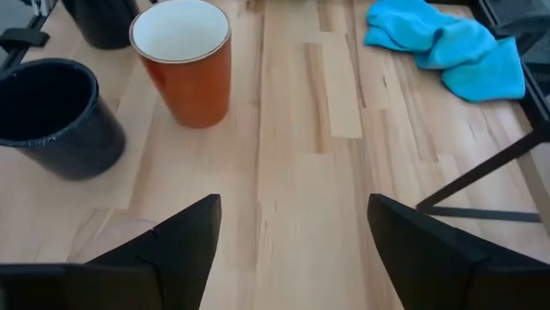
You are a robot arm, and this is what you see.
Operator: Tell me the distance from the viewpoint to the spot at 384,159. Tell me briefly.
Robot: Somewhere near 0.352 m.
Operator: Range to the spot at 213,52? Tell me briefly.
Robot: I'd estimate 0.256 m.
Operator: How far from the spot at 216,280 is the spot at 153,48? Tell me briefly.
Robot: 0.225 m or so.
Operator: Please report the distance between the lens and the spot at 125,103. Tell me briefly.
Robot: That's 0.362 m.
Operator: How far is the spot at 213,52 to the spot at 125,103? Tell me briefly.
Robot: About 0.175 m.
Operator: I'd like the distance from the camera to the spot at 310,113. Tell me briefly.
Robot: It's about 0.378 m away.
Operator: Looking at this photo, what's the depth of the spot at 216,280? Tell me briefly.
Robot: 0.273 m from the camera.
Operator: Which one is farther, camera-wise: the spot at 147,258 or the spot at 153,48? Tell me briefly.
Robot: I'd go with the spot at 153,48.
